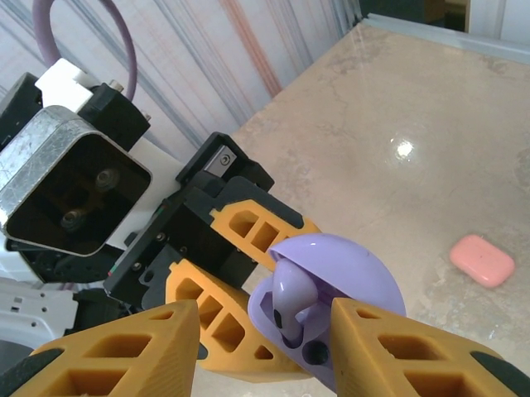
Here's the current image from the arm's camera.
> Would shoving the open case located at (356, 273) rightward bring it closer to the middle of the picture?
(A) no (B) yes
(A)
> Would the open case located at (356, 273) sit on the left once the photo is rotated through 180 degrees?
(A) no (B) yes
(B)
